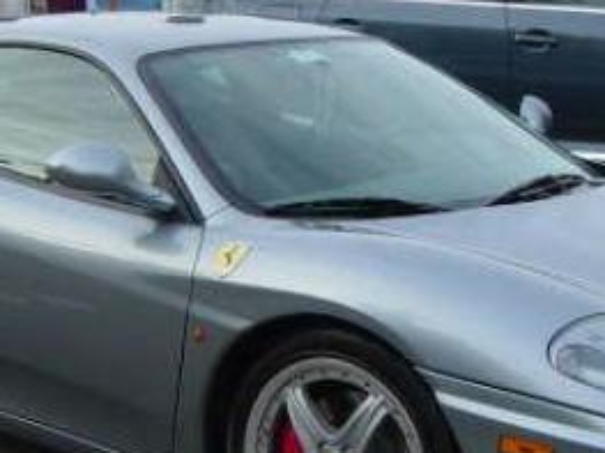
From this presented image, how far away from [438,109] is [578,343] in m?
1.39

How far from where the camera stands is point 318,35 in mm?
4747

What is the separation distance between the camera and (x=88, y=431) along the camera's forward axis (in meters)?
4.05

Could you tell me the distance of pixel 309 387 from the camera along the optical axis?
3.61m

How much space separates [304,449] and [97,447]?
2.22 feet

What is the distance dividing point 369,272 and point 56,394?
998 millimetres

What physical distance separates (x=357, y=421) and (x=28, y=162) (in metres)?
1.34

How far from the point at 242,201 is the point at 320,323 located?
1.61 feet

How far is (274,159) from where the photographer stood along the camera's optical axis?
410cm

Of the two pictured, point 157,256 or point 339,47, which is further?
point 339,47

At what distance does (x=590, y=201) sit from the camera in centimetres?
423

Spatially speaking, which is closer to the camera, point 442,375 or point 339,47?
point 442,375

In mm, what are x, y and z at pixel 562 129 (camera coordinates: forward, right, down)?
(7654, 1222, -454)

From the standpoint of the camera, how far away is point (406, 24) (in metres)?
7.96

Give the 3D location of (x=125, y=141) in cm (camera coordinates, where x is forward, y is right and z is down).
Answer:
(416, -45, -22)

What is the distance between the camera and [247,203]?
392 cm

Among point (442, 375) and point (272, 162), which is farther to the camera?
point (272, 162)

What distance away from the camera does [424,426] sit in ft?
11.1

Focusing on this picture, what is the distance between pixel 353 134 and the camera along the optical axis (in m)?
4.30

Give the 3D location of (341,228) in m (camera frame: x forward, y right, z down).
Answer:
(3.78, 0.09, 0.01)

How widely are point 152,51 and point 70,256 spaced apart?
65 cm
